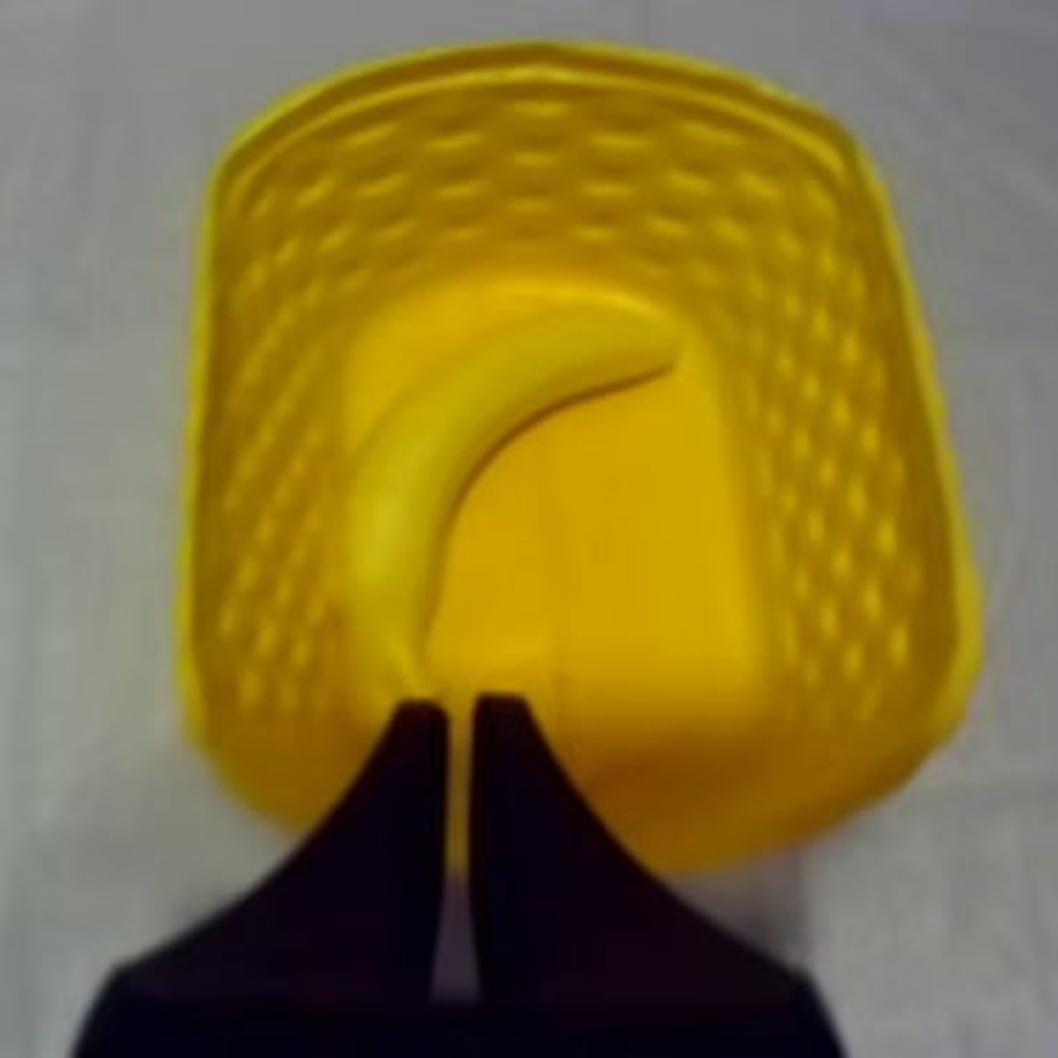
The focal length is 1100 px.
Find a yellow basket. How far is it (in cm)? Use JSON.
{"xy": [848, 423], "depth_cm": 29.7}
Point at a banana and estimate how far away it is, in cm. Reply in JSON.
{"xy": [471, 423], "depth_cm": 33.9}
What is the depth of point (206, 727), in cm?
21.3
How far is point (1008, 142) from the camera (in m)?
0.417
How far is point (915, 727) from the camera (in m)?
0.227
